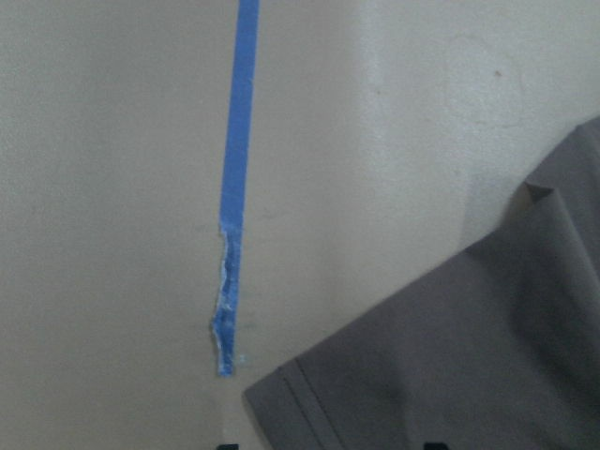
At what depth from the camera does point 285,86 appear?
0.658 feet

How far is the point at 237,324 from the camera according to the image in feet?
0.56

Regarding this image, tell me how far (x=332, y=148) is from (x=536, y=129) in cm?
9.7

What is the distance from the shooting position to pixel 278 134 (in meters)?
0.19

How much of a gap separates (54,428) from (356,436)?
11.0cm

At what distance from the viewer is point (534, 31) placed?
0.716ft

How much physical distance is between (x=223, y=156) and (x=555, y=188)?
14.8 centimetres

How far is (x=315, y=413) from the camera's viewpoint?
0.537 ft

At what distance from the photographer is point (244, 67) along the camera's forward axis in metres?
0.20

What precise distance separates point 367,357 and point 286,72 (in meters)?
0.13

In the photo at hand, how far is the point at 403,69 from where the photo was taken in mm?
207

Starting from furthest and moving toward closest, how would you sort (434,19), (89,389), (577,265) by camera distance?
(434,19), (577,265), (89,389)

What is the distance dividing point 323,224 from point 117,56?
12.2 centimetres

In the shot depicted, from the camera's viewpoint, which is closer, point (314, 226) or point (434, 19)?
point (314, 226)

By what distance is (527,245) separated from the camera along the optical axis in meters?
0.19

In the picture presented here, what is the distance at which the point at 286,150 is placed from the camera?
0.630ft

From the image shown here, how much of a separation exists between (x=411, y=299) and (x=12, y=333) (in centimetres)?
15.5

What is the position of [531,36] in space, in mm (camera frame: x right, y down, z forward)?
(115, -96, 217)

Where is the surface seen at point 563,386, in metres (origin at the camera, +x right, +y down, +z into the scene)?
(0.104, 0.063, 0.172)

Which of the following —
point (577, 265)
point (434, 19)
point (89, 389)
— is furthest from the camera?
point (434, 19)

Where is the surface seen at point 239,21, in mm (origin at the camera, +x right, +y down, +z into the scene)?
(-29, -99, 209)

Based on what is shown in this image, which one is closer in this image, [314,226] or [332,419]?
[332,419]

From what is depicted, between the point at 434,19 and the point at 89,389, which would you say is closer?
the point at 89,389
